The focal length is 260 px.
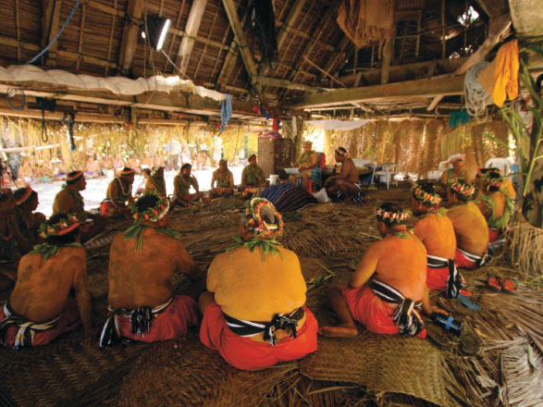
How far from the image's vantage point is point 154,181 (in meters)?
6.12

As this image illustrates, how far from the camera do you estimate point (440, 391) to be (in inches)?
66.7

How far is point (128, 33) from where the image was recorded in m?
5.06

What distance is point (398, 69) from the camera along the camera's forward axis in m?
6.84

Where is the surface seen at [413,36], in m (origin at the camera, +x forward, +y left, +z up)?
(6.75, -3.62, 4.27)

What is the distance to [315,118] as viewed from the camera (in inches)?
433

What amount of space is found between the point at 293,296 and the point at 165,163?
8.33 metres

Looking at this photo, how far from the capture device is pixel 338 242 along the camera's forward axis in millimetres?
4105

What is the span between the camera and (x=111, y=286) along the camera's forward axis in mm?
2104

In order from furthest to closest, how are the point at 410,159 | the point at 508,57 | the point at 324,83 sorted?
the point at 410,159 → the point at 324,83 → the point at 508,57

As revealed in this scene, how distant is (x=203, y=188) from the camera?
11.4 metres

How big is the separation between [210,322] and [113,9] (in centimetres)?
576

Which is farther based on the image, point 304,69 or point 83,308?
point 304,69

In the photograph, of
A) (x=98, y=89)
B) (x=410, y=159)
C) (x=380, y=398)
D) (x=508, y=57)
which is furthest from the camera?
(x=410, y=159)

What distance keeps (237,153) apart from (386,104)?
545cm

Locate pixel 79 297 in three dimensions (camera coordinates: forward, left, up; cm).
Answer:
(214, 158, -77)

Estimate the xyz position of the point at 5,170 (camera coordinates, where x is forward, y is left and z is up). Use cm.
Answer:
(504, 516, 64)

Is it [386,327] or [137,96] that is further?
[137,96]

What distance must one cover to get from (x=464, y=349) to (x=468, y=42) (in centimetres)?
753

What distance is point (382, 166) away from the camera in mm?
9464

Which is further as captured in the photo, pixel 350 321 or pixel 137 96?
pixel 137 96

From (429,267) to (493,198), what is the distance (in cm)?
230

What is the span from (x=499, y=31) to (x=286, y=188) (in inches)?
166
